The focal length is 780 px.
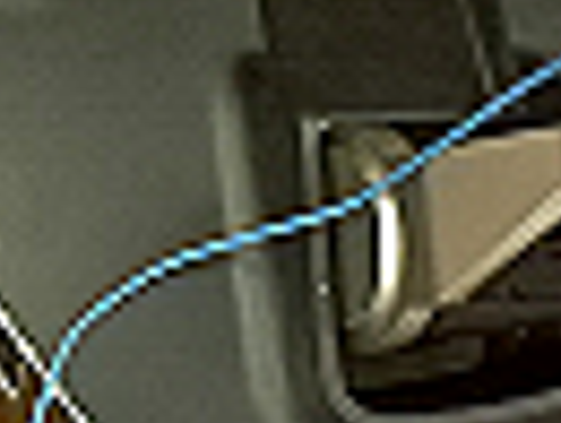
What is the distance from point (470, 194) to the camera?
35.7 cm

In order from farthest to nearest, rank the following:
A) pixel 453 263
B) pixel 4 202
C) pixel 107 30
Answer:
pixel 107 30 > pixel 4 202 > pixel 453 263

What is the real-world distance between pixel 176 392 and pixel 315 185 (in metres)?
0.131

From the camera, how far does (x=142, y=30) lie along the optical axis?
44.6 cm

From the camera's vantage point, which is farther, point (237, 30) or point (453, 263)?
point (237, 30)

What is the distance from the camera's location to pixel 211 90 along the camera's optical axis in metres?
0.454

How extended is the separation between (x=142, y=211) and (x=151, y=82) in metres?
0.077

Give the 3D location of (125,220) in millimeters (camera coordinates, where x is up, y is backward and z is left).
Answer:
(-5, -418, 84)

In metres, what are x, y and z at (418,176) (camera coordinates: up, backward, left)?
(0.017, -0.378, -0.064)

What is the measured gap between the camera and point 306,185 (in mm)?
423

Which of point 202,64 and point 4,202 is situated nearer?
point 4,202

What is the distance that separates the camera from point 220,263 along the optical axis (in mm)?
428

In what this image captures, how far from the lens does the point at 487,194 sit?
351mm

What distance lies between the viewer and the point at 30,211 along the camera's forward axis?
0.402 metres

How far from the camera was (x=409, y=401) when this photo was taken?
46.8 centimetres

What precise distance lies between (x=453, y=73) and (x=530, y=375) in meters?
0.211

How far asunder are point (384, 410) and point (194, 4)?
258mm

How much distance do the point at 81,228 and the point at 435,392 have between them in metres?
0.236

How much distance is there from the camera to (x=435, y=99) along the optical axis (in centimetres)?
55.7

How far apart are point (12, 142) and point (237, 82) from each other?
13.4 cm

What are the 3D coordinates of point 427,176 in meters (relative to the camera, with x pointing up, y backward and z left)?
(0.016, -0.374, -0.067)

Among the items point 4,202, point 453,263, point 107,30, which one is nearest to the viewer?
point 453,263

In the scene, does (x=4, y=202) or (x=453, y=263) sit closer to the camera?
(x=453, y=263)
